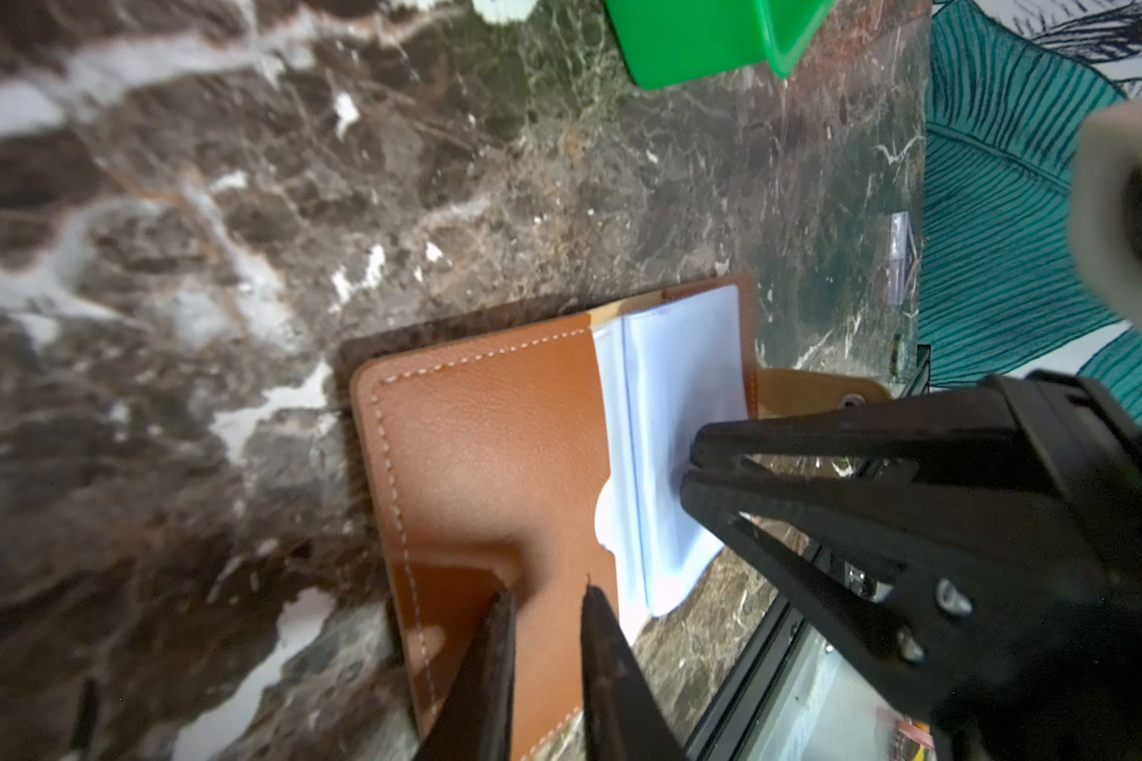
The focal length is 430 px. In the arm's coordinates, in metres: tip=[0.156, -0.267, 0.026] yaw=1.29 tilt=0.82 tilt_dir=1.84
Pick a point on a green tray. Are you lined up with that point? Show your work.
Green tray: at (685, 40)
Spot straight below the gripper: (495, 583)
Error right in the picture: about 0.041 m
Error up in the picture: about 0.126 m
Picture right, in the arm's axes = (cos(yaw), sin(yaw)) = (cos(1.29), sin(1.29)) = (0.277, 0.961)
Picture up, in the arm's axes = (-sin(yaw), cos(yaw)) = (-0.961, 0.277)
Move = error right * picture right + error up * picture up = 0.041 * (0.277, 0.961) + 0.126 * (-0.961, 0.277) = (-0.110, 0.074) m
Target = tip + move = (0.156, -0.267) + (-0.110, 0.074) = (0.046, -0.193) m
Distance to move = sqrt((-0.110)^2 + 0.074^2) = 0.133 m
Lined up (within 0.02 m)? 0.133 >= 0.02, so no
